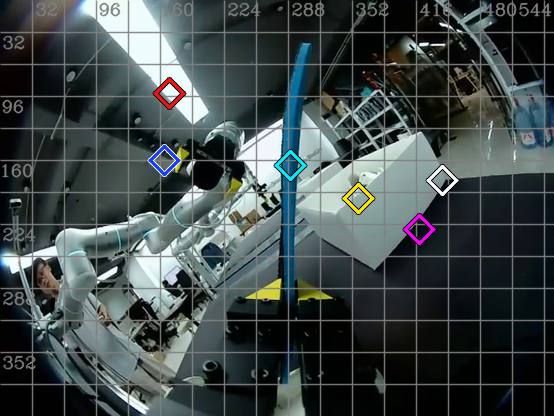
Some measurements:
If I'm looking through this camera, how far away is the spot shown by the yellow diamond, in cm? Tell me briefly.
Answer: Maybe 28.6 cm.
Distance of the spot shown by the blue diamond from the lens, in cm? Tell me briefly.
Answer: The spot shown by the blue diamond sits about 297.4 cm away.
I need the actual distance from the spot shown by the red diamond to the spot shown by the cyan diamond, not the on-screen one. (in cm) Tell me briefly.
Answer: They're about 202.6 cm apart.
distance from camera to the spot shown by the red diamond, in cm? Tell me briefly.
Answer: I'd estimate 121.1 cm.
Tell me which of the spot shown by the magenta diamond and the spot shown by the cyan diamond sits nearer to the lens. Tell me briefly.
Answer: The spot shown by the cyan diamond is closest.
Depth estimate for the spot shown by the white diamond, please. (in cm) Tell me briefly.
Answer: The depth is 33.0 cm.
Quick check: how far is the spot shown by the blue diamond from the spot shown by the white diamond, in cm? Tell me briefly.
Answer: I get 408.3 cm.
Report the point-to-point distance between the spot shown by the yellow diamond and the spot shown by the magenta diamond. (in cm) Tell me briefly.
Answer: Looks like 15.6 cm.
